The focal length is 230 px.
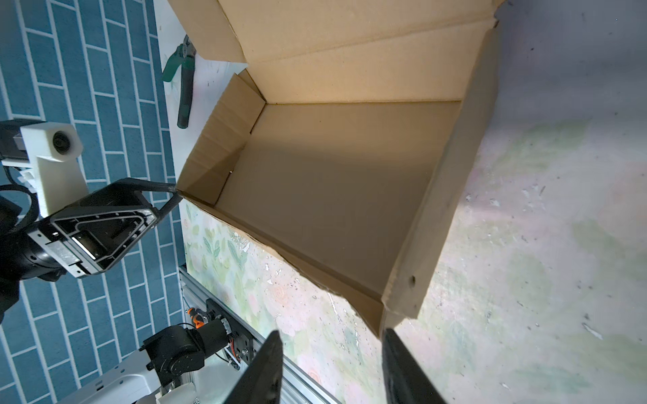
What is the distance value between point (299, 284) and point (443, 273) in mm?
212

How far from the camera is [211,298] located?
59.2 cm

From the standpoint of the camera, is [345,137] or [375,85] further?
[345,137]

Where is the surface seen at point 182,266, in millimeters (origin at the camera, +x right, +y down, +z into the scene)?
(-461, 170, 726)

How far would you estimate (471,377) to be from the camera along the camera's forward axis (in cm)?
21.1

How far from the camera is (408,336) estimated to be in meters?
0.246

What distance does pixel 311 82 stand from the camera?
227mm

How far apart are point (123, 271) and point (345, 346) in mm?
663

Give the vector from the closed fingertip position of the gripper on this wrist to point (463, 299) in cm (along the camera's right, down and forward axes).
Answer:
(12.3, 2.5, 11.1)

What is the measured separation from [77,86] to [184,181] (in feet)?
1.725

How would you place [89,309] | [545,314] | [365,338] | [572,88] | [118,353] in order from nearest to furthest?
[572,88] → [545,314] → [365,338] → [89,309] → [118,353]

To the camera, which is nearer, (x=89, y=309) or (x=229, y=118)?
(x=229, y=118)

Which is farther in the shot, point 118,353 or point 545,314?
point 118,353

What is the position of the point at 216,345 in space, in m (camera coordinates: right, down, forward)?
(-0.242, 0.278, 0.497)

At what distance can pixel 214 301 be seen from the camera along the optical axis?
1.904 feet

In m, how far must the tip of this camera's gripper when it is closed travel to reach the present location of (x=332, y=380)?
0.304

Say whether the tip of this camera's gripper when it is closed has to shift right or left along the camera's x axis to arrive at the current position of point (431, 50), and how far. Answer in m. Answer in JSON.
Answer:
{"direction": "right", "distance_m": 0.069}

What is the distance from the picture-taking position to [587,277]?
15.4 centimetres

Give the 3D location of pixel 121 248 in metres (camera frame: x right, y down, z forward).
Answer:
(-0.215, 0.039, 0.238)

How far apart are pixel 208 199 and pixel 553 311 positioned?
0.359 metres

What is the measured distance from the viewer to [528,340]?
18.0 cm

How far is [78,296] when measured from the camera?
22.19 inches

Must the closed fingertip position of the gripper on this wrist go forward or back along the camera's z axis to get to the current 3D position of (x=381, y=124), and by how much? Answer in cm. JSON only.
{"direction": "forward", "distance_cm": 10.4}

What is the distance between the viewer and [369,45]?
0.165 meters

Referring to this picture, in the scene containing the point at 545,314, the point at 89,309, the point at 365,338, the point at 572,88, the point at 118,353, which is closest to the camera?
the point at 572,88

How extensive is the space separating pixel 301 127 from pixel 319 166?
6.0 cm
